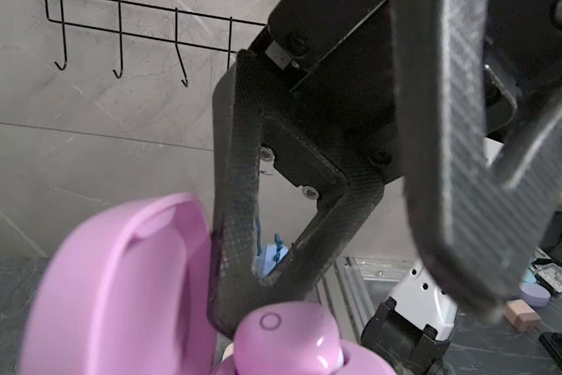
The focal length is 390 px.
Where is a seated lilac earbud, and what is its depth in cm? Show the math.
Position in the image: (286, 338)
Edges: (232, 358), (339, 337)
Apparent size = √((339 - 232)² + (358 - 337)²) = 109 px
Physical size ≈ 2.2 cm
Distance = focal length × physical size / apparent size = 390 × 2.2 / 109 = 7.9 cm
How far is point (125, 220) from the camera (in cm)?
6.3
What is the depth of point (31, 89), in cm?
57.3
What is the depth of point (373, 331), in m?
0.412
